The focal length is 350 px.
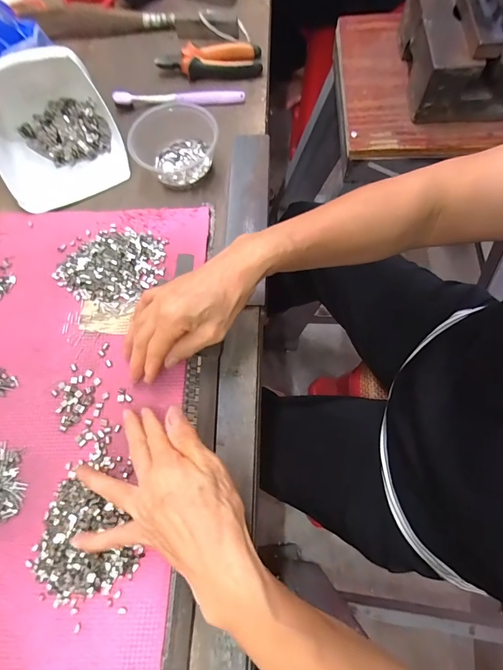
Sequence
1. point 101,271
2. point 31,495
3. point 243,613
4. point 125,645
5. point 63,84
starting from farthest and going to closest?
1. point 63,84
2. point 101,271
3. point 31,495
4. point 125,645
5. point 243,613

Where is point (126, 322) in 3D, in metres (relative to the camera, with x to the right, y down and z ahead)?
(-0.136, -0.014, 0.386)

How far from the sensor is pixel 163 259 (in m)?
0.407

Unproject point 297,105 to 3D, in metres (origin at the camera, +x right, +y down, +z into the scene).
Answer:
(0.164, -0.810, 1.231)

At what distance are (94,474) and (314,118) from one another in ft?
2.621

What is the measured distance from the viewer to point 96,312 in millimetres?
392

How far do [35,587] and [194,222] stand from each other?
38.9 centimetres

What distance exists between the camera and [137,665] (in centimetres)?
28.9

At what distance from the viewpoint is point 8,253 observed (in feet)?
1.395

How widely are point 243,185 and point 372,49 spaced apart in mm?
373

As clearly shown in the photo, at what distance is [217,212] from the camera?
0.442m

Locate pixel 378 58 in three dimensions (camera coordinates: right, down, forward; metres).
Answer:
(0.205, -0.447, 0.560)

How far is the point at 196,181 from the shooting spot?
44.7cm

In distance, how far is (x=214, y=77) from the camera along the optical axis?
1.677 feet

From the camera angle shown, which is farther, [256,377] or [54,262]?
[54,262]

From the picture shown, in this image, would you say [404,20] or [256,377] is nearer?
[256,377]

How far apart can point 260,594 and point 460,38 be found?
646 millimetres

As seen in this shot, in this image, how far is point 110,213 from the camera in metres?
0.435

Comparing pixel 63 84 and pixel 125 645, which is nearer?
pixel 125 645

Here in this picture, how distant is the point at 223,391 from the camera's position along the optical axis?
368 millimetres

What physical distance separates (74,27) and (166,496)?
71.5cm

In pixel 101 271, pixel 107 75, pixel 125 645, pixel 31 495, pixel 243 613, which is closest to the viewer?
pixel 243 613

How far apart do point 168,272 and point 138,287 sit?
0.122ft
